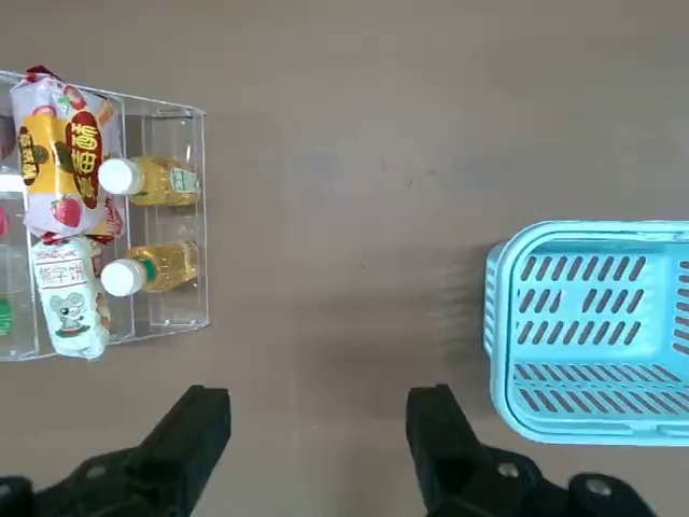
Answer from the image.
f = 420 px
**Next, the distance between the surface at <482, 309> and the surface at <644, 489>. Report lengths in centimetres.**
37.2 centimetres

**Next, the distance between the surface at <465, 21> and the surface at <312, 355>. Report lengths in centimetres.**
51.8 centimetres

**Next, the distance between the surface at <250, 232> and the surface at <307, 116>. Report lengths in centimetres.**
18.3 centimetres

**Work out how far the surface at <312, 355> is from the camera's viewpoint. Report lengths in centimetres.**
62.3 centimetres

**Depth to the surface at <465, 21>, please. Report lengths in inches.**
22.1 inches

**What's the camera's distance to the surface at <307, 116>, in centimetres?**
58.5 centimetres

